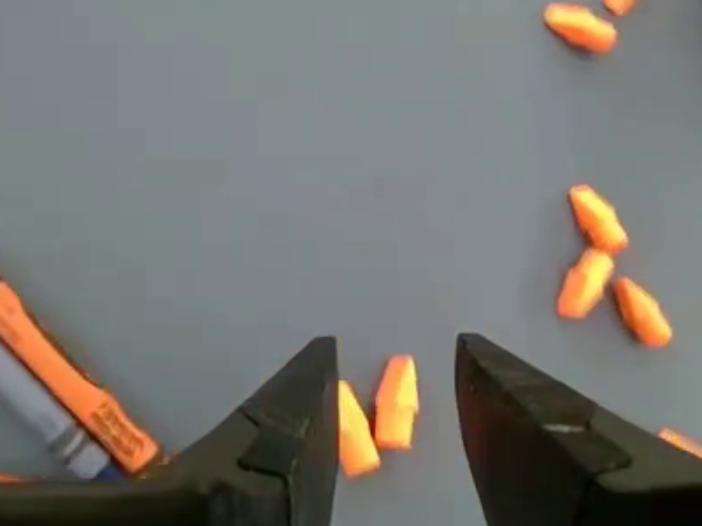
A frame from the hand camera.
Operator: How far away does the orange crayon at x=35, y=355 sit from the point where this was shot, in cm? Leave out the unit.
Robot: 12.9
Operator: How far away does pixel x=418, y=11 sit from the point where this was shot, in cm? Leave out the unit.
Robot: 19.6
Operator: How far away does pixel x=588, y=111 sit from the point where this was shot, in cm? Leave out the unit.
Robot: 21.7
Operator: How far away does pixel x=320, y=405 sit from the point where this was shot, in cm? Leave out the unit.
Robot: 7.8
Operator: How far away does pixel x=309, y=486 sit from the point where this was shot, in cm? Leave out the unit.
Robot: 7.3
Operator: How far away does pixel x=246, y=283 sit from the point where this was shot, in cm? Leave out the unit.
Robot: 15.7
